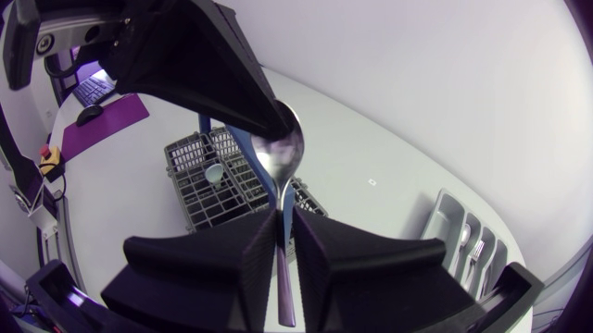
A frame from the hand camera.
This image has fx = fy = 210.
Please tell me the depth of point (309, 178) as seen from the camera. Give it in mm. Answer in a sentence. It's about 444 mm away.
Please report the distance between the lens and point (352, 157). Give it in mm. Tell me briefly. 512 mm from the camera.
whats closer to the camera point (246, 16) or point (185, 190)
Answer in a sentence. Point (185, 190) is in front.
